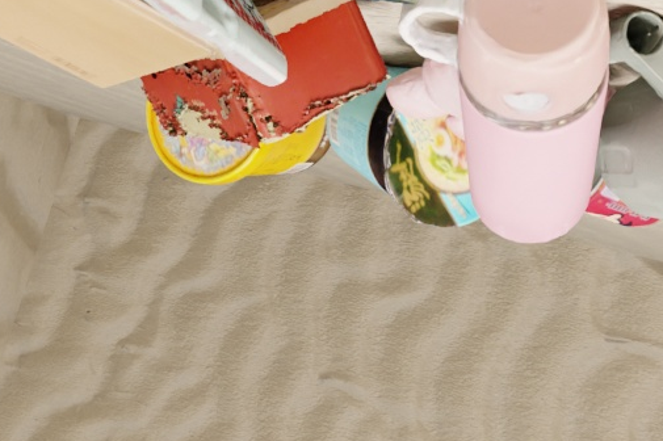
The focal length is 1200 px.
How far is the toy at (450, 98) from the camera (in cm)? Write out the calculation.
Edge pixels: (388, 87), (602, 106)
Real size ≈ 12.6 cm
Size in pixels = √((602 − 388)² + (106 − 87)²) = 215 px
Distance = focal length × real size ÷ size in pixels = 1200 × 12.6 ÷ 215 = 70.3 cm
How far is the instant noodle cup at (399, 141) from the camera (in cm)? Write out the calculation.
Edge pixels: (356, 96), (475, 222)
Real size ≈ 12.2 cm
Size in pixels = √((475 − 356)² + (222 − 96)²) = 173 px
Distance = focal length × real size ÷ size in pixels = 1200 × 12.2 ÷ 173 = 84.6 cm
